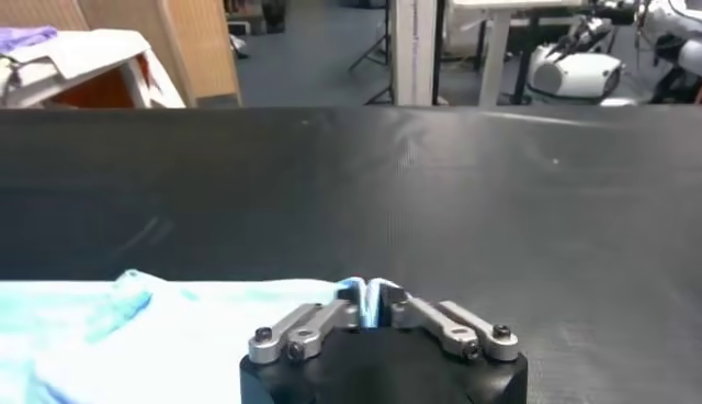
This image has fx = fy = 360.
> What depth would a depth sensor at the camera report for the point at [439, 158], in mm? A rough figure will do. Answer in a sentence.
The point at [439, 158] sits 375 millimetres from the camera.
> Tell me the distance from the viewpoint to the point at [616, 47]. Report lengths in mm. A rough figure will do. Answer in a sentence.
The distance from the camera to the point at [616, 47] is 2998 millimetres.
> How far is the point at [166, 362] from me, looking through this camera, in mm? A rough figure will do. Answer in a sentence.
The camera sees the point at [166, 362] at a depth of 229 millimetres.
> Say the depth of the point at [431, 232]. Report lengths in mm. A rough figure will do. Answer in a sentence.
The point at [431, 232] lies at roughly 289 millimetres from the camera.
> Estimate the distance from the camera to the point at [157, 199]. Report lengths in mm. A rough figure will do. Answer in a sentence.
From where the picture was taken, the point at [157, 199] is about 345 millimetres away.
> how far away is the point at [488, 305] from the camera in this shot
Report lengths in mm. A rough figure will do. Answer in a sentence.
In this image, the depth of the point at [488, 305] is roughly 232 millimetres.
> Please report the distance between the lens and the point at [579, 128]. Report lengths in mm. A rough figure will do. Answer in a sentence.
The distance from the camera to the point at [579, 128] comes out to 409 millimetres.
